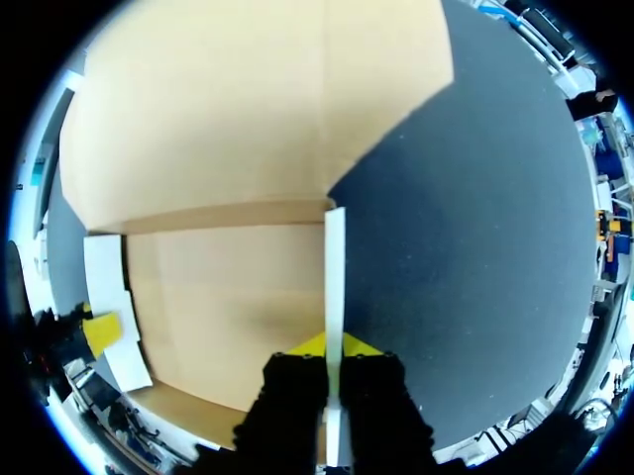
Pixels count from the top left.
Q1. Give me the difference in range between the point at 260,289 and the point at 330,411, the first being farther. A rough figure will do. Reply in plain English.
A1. How much farther the point at 260,289 is than the point at 330,411 from the camera: 31 mm.

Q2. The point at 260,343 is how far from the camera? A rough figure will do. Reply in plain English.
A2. The distance from the camera to the point at 260,343 is 108 mm.

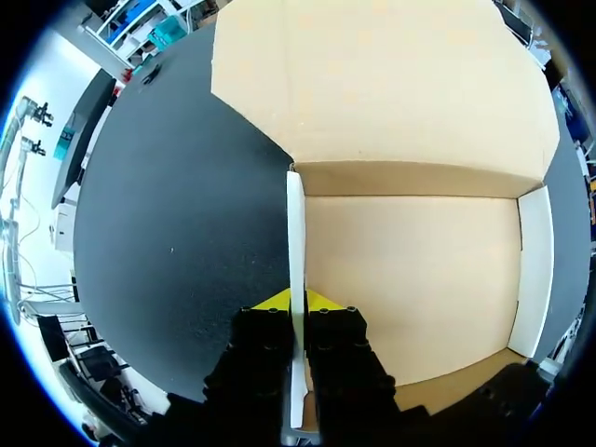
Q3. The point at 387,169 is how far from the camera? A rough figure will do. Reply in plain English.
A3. The distance from the camera to the point at 387,169 is 87 mm.

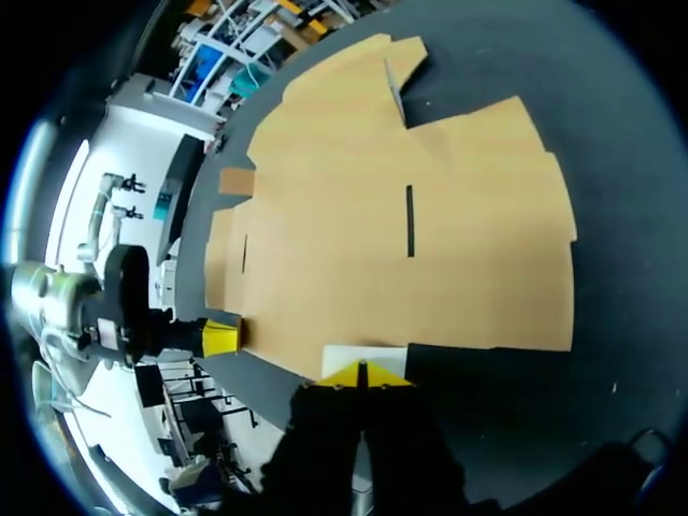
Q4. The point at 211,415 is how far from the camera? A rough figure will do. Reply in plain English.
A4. The distance from the camera to the point at 211,415 is 1697 mm.

